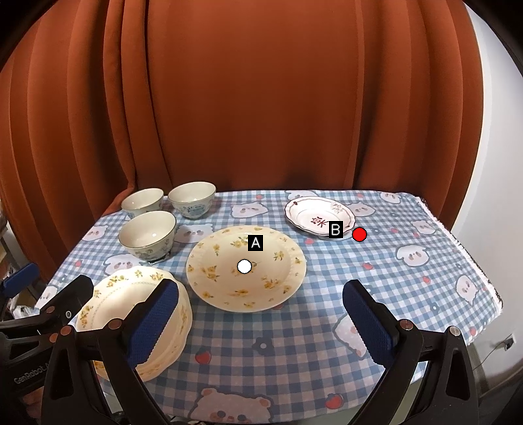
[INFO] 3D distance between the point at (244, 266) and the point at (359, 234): 0.289 meters
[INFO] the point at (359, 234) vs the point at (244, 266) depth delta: 0.089 meters
